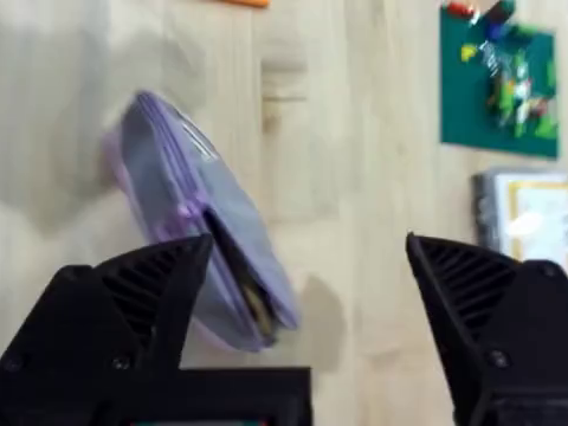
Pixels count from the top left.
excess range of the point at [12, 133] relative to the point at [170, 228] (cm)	6.5
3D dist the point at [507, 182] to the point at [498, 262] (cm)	30.5
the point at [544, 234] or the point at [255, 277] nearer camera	point at [255, 277]
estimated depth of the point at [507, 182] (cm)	43.0
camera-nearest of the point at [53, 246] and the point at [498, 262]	point at [498, 262]
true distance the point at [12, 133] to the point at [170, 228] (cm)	17.6
